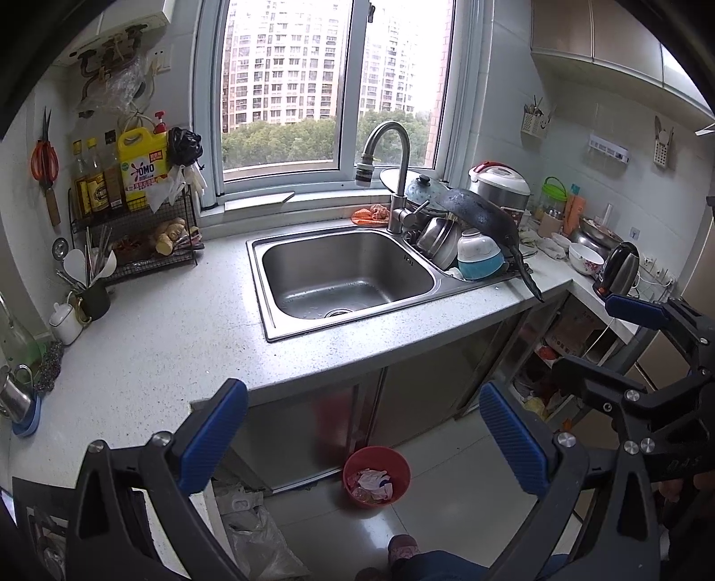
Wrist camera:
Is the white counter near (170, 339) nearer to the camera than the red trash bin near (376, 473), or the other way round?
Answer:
That would be the white counter.
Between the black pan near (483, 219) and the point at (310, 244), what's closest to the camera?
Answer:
Pretty sure it's the black pan near (483, 219).
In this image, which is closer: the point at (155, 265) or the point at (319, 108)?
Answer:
The point at (155, 265), I think.
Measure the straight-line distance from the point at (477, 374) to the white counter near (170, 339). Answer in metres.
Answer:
Somewhere around 0.880 meters.
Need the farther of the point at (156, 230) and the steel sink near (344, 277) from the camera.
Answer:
The steel sink near (344, 277) is the more distant one.
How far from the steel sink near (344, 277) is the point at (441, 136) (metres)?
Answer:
approx 0.712 meters
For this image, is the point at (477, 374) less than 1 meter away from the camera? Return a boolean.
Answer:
true
